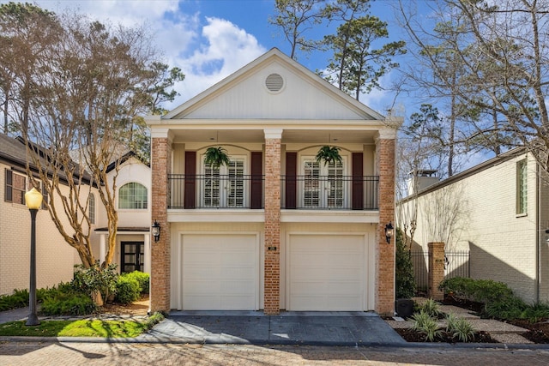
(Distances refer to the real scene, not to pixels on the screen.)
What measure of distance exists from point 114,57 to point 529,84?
432 inches

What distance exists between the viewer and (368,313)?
12234mm

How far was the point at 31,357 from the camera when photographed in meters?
8.34

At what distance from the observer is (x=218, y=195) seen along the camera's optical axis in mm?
13406

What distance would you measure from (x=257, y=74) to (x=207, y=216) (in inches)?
166

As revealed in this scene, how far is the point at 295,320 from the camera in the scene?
37.6 ft

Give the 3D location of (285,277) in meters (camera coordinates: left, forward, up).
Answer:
(-0.30, 12.62, -2.68)

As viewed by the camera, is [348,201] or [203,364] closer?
[203,364]

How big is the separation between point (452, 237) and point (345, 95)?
8.17 metres

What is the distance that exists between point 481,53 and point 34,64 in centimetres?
1158

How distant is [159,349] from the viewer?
9062mm

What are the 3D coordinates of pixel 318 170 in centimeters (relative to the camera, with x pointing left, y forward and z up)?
(-134, 1354, 39)

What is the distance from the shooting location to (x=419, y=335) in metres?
9.82

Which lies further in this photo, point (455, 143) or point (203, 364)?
point (455, 143)

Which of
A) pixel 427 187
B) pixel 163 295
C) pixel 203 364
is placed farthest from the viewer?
pixel 427 187

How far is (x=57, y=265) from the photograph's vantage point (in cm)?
1684

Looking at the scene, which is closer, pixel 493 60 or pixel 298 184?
pixel 493 60

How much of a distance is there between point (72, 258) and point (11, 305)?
5084mm

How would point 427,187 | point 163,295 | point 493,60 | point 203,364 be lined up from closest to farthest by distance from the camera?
point 203,364 → point 493,60 → point 163,295 → point 427,187

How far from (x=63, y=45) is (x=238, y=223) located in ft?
23.4

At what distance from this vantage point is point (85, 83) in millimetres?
12938

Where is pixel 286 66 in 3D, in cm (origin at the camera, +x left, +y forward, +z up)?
(-35, 1242, 325)

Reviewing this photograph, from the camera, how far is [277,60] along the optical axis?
1241cm
